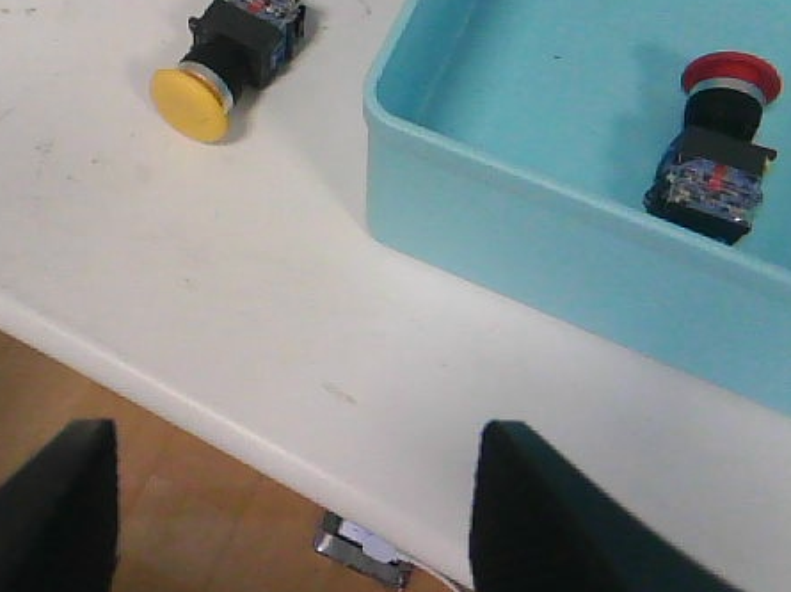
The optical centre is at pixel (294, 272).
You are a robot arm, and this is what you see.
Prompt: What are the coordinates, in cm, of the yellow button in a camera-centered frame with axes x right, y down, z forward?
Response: (-4.5, -7.2, 36.7)

